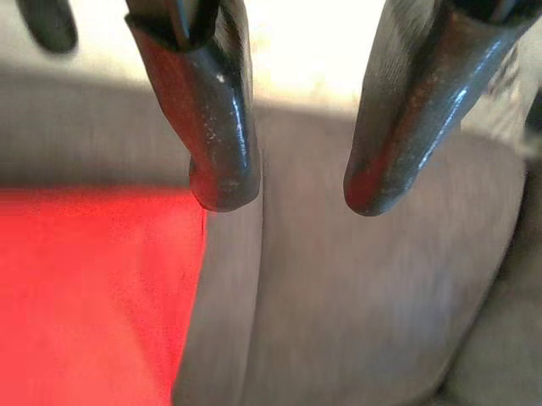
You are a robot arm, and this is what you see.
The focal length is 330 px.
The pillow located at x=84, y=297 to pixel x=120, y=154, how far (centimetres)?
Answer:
About 12.4 cm.
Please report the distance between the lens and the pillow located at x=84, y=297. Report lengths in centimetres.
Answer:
I'd say 24.8 cm.
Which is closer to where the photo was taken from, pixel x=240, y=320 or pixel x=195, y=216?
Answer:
Closer: pixel x=195, y=216
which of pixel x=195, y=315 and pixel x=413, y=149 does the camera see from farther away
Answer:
I'd go with pixel x=195, y=315.
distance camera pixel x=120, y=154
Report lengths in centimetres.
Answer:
Close to 29.5 cm.
